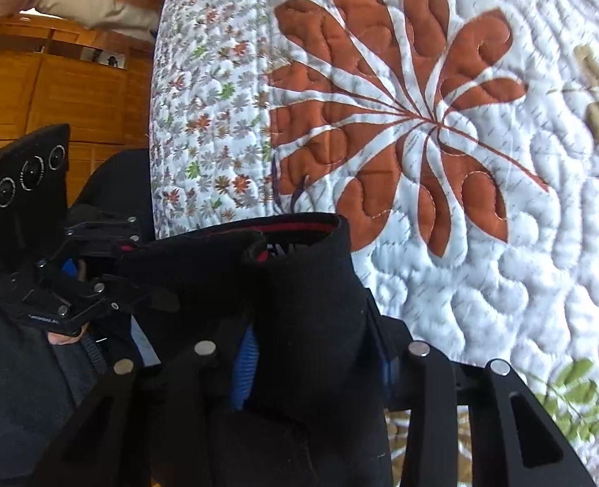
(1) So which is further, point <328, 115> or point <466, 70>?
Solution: Point <328, 115>
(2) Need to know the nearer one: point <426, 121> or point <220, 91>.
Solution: Point <426, 121>
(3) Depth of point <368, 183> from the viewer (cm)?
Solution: Approx. 13.5 cm
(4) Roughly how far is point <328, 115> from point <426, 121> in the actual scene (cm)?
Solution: Approx. 5.4 cm
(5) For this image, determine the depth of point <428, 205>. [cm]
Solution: Approx. 12.0 cm
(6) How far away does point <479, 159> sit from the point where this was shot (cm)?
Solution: Approx. 10.3 cm
